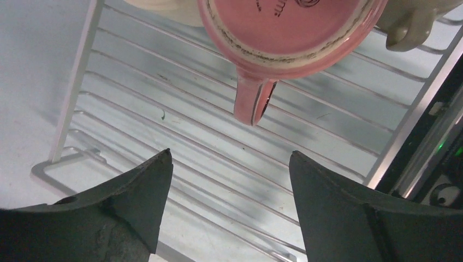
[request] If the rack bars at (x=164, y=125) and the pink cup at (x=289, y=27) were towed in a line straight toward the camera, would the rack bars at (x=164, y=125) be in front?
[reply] No.
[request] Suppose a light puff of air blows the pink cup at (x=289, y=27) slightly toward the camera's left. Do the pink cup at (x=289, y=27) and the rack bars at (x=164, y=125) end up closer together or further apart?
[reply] Closer together.
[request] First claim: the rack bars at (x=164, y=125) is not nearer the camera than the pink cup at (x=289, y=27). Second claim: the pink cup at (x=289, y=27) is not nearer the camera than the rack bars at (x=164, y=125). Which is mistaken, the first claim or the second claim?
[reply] The second claim.
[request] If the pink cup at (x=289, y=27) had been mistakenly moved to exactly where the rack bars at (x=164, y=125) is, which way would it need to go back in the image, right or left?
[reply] Right.
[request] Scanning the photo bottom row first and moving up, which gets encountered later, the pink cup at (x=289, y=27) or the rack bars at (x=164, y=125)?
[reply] The pink cup.
